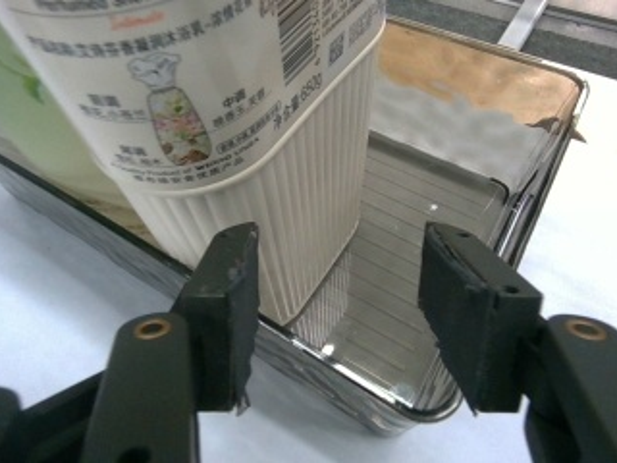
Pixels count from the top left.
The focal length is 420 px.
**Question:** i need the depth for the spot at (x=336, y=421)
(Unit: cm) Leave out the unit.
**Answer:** 17.8

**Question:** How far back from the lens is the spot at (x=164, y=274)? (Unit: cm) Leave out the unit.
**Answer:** 15.4

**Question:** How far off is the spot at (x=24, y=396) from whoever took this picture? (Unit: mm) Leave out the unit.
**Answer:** 189

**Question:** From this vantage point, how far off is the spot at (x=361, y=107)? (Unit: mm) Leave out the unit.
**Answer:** 153

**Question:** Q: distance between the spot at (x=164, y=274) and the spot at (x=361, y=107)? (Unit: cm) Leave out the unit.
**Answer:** 9.5

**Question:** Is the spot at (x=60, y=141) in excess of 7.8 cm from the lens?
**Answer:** yes

